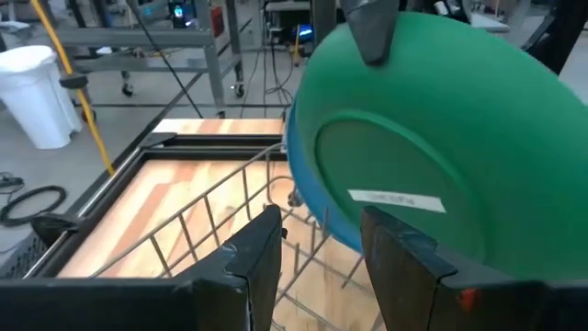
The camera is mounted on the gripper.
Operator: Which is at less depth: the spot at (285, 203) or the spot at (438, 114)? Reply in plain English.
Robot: Of the spot at (285, 203) and the spot at (438, 114), the camera is closer to the spot at (438, 114).
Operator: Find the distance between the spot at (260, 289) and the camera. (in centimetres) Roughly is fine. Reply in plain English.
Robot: The estimated depth of the spot at (260, 289) from the camera is 7 centimetres.
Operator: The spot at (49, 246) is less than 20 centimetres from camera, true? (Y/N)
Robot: N
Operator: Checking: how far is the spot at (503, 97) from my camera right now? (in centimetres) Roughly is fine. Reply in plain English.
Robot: Along the camera's viewing axis, the spot at (503, 97) is 13 centimetres out.
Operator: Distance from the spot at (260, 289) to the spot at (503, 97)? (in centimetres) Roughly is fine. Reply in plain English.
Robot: Measured in 3D, the distance from the spot at (503, 97) to the spot at (260, 289) is 13 centimetres.
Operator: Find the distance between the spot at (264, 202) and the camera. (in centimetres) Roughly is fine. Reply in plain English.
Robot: The scene depth at the spot at (264, 202) is 51 centimetres.
